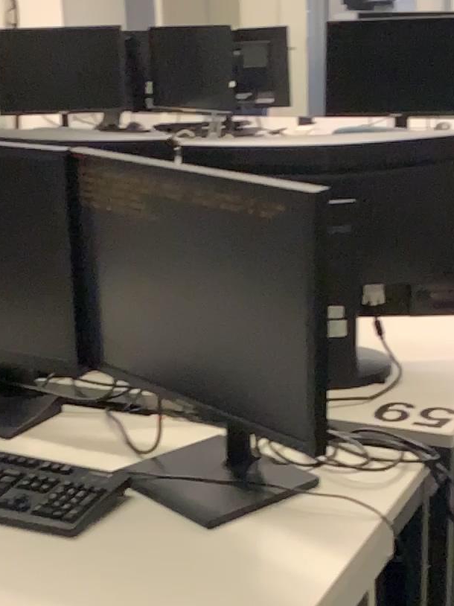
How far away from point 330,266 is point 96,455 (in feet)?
2.04

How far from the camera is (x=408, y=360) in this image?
2306 millimetres

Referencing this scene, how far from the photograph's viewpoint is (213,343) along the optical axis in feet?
5.56

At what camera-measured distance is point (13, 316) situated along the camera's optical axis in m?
2.00

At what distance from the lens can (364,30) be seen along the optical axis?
4.71 metres

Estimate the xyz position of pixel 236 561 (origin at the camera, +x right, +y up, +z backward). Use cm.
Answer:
(1, -35, -157)

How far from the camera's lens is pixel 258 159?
2.06 meters

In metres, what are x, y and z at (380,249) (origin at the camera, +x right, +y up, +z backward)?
(0.29, 0.10, -2.26)

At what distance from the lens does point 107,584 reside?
5.01 ft

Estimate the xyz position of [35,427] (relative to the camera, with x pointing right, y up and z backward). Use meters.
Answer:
(-0.34, -0.22, -2.07)

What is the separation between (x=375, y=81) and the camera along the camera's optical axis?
4.71m

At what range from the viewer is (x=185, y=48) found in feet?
16.4

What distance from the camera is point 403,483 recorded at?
70.3 inches

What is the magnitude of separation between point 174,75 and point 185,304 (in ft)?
11.2
